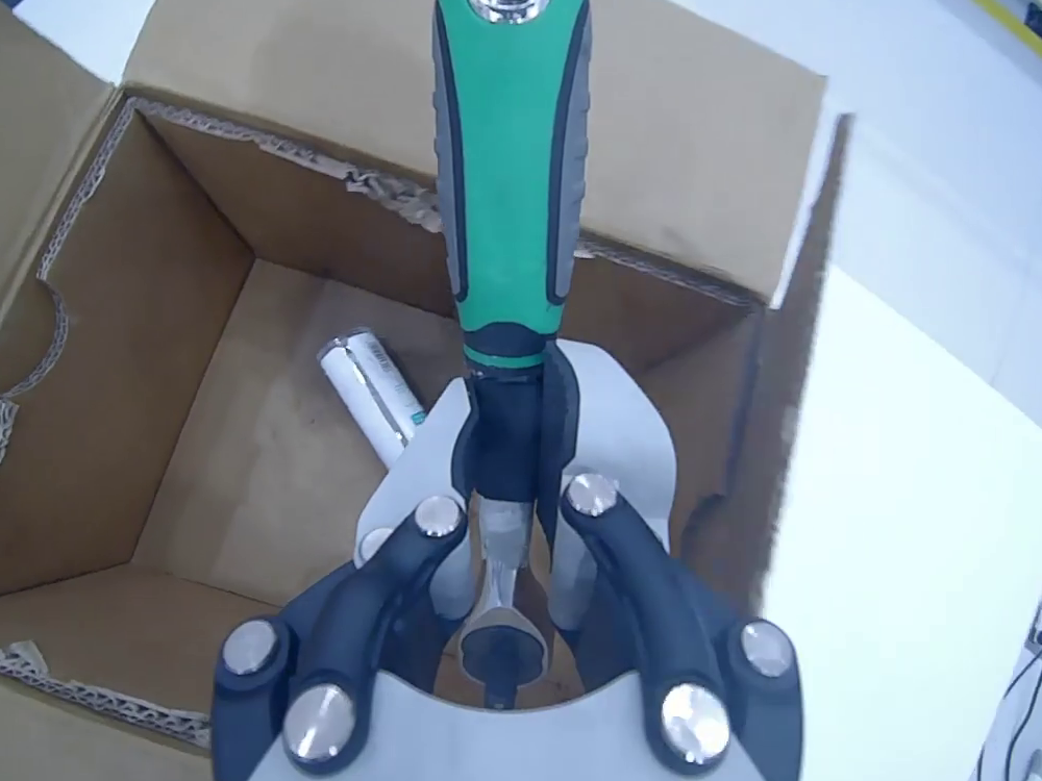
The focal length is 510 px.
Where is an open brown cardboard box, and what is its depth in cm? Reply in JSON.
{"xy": [14, 152], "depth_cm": 19.4}
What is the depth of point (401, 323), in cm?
35.9
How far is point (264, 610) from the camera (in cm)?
29.6
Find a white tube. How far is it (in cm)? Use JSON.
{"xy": [367, 388], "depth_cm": 31.6}
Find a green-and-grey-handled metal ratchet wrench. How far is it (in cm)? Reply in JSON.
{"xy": [510, 152], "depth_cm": 8.7}
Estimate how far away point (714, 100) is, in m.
0.24
